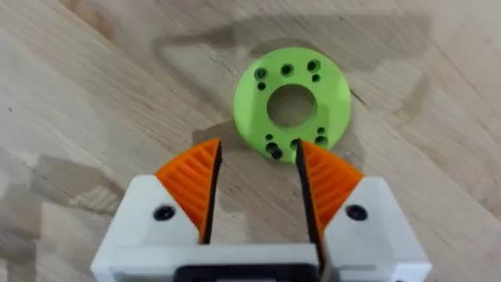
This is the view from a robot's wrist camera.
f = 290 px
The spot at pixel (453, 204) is 0.0 inches above the tabletop.
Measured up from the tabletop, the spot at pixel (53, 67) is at 0.0 inches.
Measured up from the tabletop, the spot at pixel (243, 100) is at 0.7 inches.
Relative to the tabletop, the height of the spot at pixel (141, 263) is 6.8 inches.
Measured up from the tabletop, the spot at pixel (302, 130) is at 0.7 inches.
